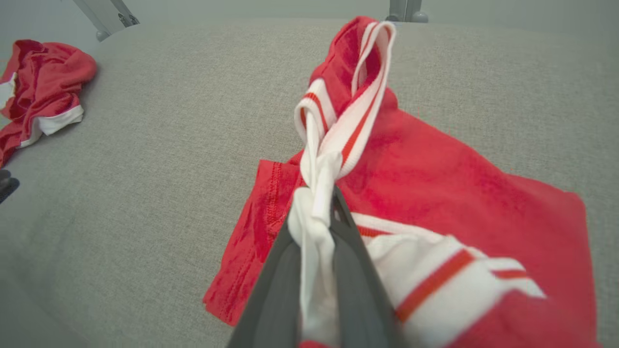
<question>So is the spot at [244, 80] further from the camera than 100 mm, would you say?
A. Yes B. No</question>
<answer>A. Yes</answer>
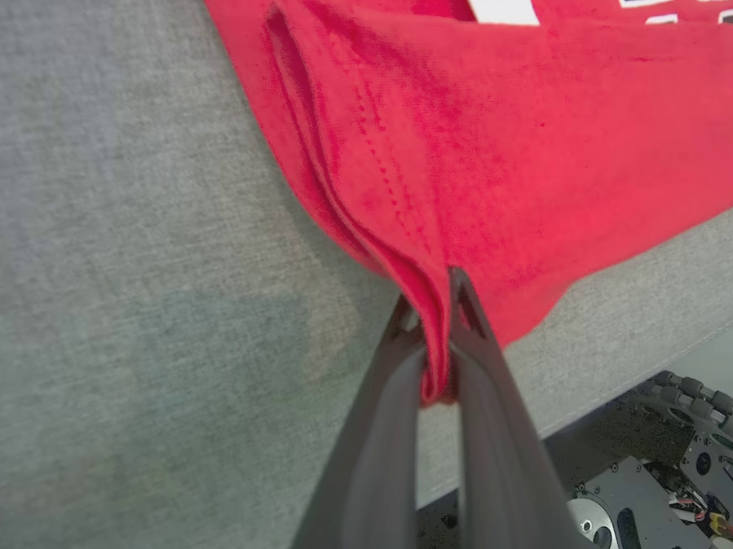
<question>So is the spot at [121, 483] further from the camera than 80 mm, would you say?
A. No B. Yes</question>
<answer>B. Yes</answer>
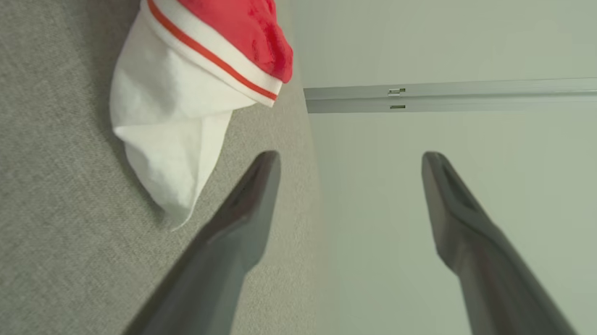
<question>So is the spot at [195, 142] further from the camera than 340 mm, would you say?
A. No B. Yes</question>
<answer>A. No</answer>
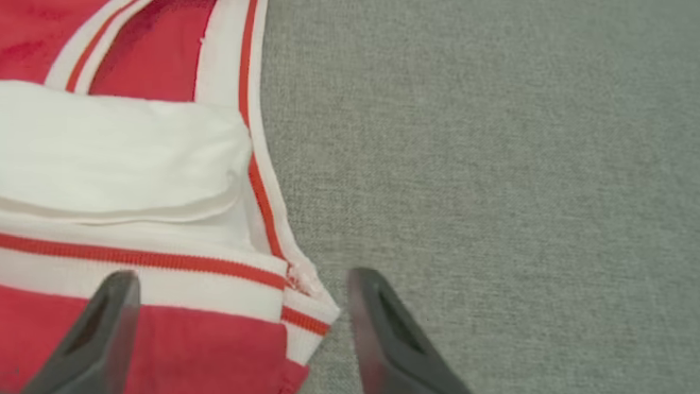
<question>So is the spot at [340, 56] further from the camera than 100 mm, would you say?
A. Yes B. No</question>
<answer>A. Yes</answer>
